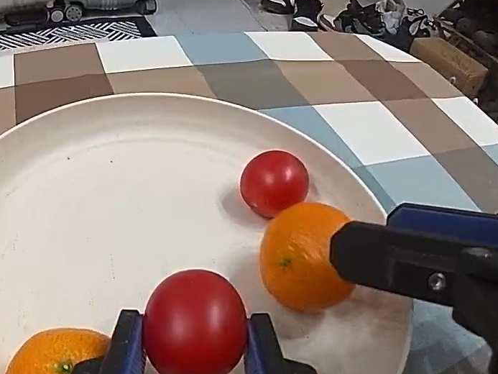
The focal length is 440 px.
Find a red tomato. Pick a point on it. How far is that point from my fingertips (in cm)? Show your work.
Where the fingertips would meet: pixel (193, 326), depth ~ 13.1 cm
Red tomato: pixel (196, 326), depth ~ 11.4 cm
Ahead = object depth - fingertip depth = 11.4 - 13.1 = -1.7 cm
Right of the fingertips ~ 0.1 cm
Down from the fingertips ~ -0.5 cm
Straight-line distance = sqrt(ahead**2 + right**2 + down**2) = sqrt((-1.7)**2 + 0.1**2 + (-0.5)**2) = 1.8 cm
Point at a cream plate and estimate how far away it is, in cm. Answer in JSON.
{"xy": [63, 191], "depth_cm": 25.2}
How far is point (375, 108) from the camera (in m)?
0.382
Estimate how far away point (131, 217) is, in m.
0.249
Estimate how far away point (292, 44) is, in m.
0.454
